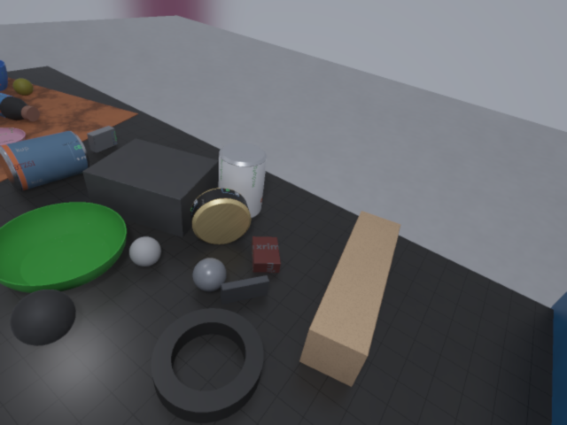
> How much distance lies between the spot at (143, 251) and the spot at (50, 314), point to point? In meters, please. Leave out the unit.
0.13
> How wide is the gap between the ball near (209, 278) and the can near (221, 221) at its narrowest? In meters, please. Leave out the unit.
0.05
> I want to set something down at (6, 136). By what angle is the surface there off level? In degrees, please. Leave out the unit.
1
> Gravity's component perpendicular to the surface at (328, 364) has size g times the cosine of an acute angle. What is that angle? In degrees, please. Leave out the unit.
90
